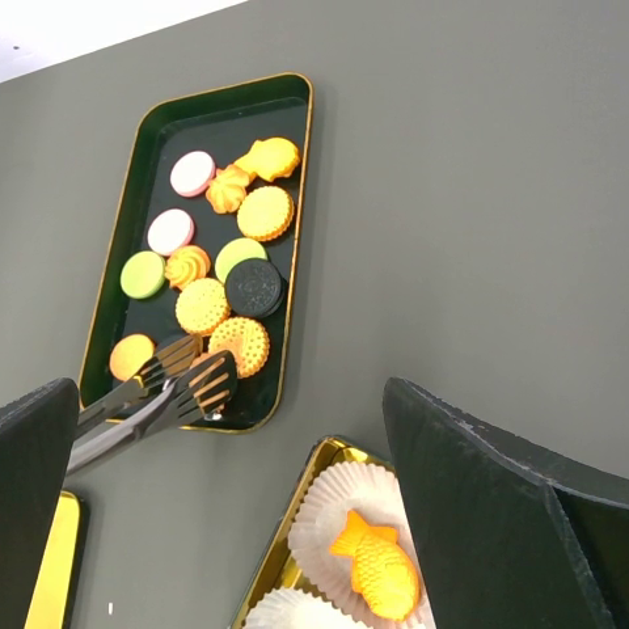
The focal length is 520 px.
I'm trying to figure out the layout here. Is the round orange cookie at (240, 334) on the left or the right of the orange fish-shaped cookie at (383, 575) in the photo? left
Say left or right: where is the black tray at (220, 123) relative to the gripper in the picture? left
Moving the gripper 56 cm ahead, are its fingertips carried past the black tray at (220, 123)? Yes
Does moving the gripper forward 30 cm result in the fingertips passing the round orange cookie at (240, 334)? Yes
